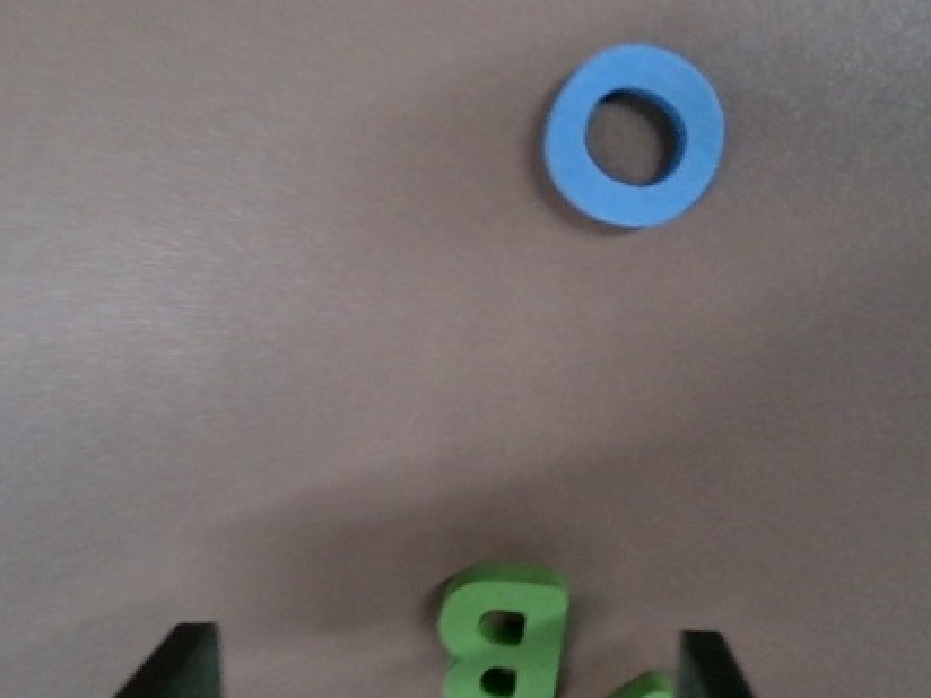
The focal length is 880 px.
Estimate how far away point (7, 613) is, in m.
0.18
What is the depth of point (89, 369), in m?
0.17
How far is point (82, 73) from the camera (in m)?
0.16
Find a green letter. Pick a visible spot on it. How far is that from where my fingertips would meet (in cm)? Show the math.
Where the fingertips would meet: at (449, 679), depth ≈ 16.4 cm
Green letter: at (505, 611), depth ≈ 17.5 cm
Ahead = object depth − fingertip depth = 17.5 − 16.4 = 1.1 cm
Right of the fingertips ≈ 1.0 cm
Down from the fingertips ≈ -1.0 cm
Total distance = √(ahead² + right² + down²) = √(1.1² + 1.0² + (-1.0)²) = 1.8 cm
